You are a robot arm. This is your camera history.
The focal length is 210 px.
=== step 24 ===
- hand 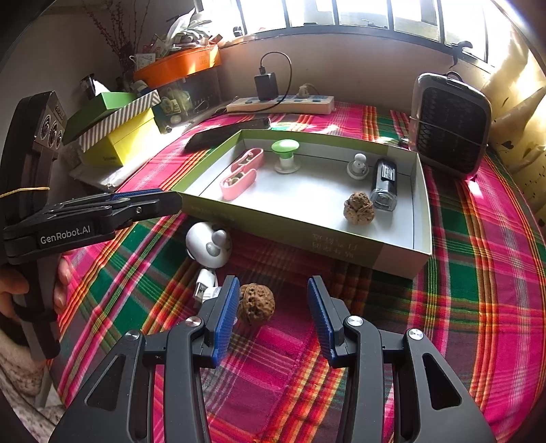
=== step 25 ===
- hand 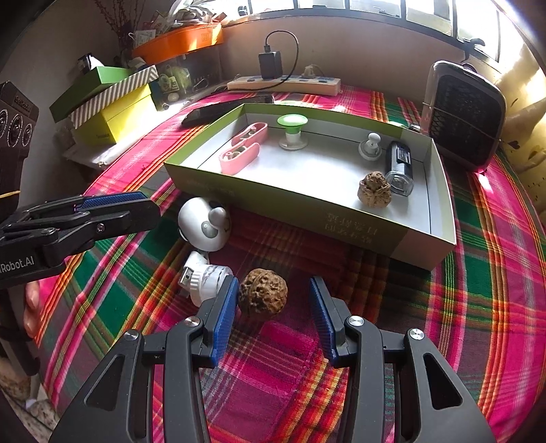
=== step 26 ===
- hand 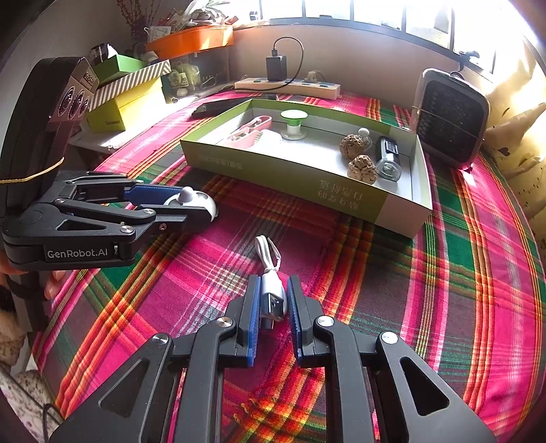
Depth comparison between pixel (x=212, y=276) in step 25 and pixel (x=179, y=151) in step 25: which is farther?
pixel (x=179, y=151) in step 25
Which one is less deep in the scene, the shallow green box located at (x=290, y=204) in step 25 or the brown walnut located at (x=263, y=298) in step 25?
the brown walnut
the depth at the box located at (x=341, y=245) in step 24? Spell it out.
fourteen centimetres
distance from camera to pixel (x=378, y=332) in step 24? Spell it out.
seven centimetres
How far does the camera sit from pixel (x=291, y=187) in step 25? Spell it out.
eighteen centimetres
